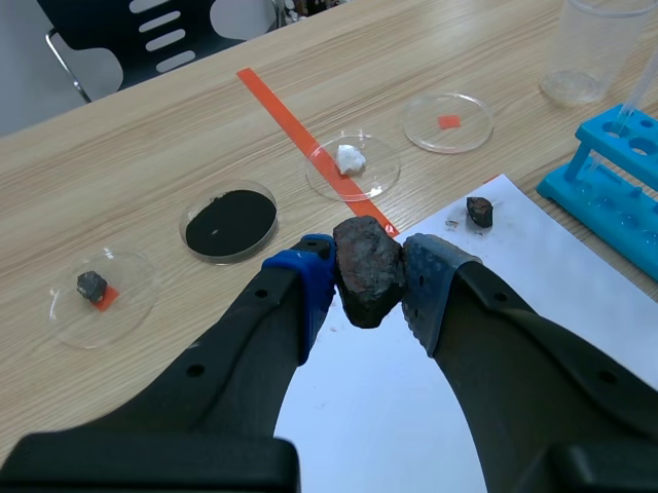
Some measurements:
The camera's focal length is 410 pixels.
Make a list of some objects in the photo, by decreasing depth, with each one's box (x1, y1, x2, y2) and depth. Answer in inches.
- black chair: [38, 0, 243, 103]; 35.4 in
- orange tape strip: [237, 69, 399, 237]; 16.4 in
- red square piece: [438, 115, 461, 129]; 16.3 in
- clear petri dish: [403, 92, 494, 154]; 16.2 in
- clear petri dish: [305, 130, 400, 202]; 15.0 in
- white cotton piece: [336, 145, 366, 175]; 14.8 in
- clear plastic cup: [541, 0, 658, 104]; 14.4 in
- clear petri dish: [179, 181, 278, 265]; 14.1 in
- red square piece: [92, 286, 119, 312]; 12.9 in
- clear petri dish: [49, 249, 158, 348]; 12.5 in
- blue test tube rack: [537, 106, 658, 280]; 12.3 in
- white paper sheet: [277, 177, 658, 493]; 10.2 in

